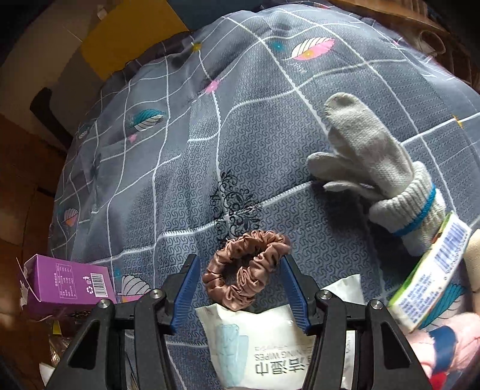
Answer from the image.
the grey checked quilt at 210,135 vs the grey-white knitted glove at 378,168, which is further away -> The grey checked quilt.
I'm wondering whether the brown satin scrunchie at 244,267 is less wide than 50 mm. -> Yes.
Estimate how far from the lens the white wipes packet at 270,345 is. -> ~8.5 cm.
